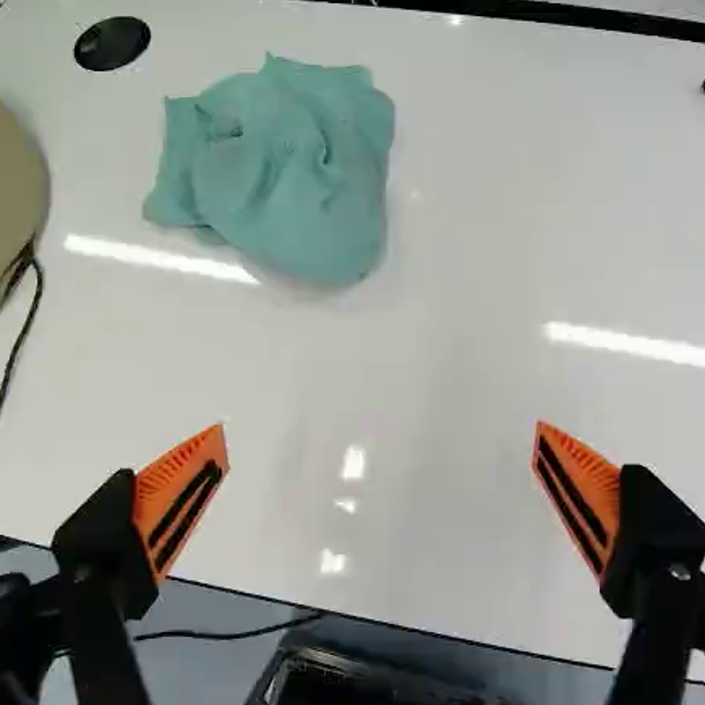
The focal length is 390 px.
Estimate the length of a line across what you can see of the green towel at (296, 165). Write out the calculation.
Actual size ≈ 21.7 cm
Opposite edges: (166, 138), (385, 184)
Apparent size = √((385 - 166)² + (184 - 138)²) = 224 px
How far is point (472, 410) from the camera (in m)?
0.299
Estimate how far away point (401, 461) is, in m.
0.289
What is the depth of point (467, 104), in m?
0.393
